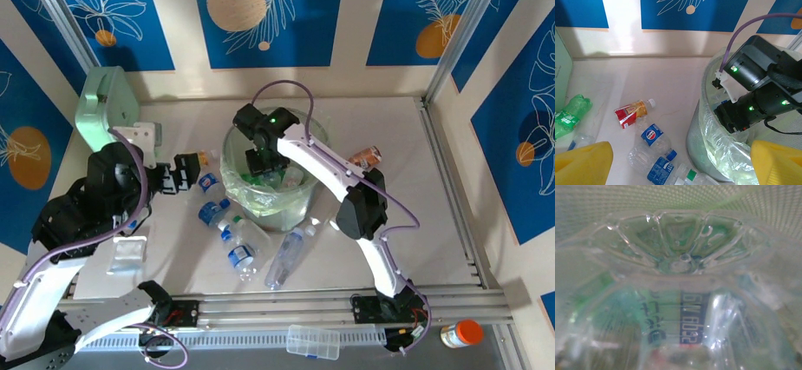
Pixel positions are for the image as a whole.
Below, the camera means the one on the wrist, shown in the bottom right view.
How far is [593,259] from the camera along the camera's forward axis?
14.7 cm

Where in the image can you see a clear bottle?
[678, 262]
